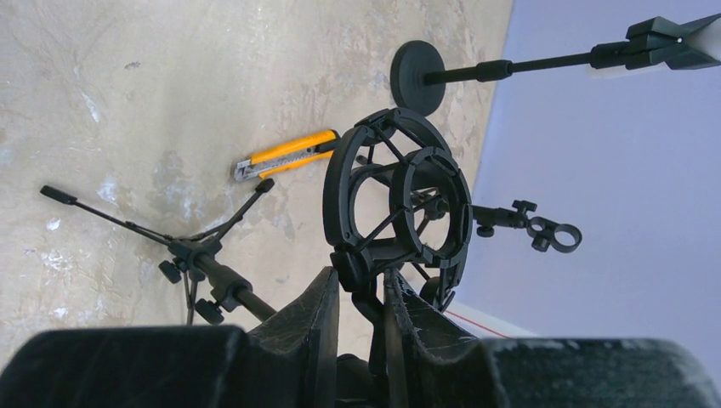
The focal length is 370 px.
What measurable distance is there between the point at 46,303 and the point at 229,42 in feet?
0.943

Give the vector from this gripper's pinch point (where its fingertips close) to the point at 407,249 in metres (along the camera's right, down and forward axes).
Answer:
(0.018, -0.009, 0.004)

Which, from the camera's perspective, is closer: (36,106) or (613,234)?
(36,106)

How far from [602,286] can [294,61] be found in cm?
53.4

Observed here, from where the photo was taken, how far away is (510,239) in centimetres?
66.5

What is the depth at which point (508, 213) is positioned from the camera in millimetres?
435

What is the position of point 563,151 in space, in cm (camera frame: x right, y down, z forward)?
(32.9, -9.6, 61.7)

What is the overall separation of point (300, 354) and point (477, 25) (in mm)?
690

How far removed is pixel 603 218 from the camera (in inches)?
21.99

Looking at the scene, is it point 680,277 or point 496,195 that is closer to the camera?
point 680,277

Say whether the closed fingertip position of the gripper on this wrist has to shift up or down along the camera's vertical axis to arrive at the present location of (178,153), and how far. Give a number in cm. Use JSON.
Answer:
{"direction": "up", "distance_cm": 8.0}

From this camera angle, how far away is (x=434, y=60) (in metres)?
0.545

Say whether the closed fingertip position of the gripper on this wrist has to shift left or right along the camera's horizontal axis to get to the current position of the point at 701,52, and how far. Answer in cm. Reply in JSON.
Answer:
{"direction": "right", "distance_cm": 28.8}

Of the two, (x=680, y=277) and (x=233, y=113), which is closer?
(x=233, y=113)

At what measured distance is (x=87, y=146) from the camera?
0.309 m

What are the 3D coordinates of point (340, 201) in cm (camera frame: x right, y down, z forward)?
(-1.0, -0.3, 13.8)

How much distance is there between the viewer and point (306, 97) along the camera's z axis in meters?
0.437

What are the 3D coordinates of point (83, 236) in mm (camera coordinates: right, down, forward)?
(-246, 24, 317)

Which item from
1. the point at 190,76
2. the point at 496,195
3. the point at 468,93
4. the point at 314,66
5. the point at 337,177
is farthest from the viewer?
the point at 496,195

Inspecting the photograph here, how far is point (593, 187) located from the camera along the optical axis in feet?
1.887

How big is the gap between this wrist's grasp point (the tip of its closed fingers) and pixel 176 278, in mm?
241

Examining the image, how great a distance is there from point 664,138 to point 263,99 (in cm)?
54.5

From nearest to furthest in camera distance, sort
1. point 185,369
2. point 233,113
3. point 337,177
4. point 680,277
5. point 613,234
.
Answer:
point 185,369
point 337,177
point 233,113
point 680,277
point 613,234

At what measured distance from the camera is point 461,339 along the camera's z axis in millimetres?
75

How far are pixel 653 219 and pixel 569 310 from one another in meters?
0.179

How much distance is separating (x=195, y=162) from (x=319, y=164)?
14.8 centimetres

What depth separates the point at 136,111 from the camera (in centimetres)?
32.8
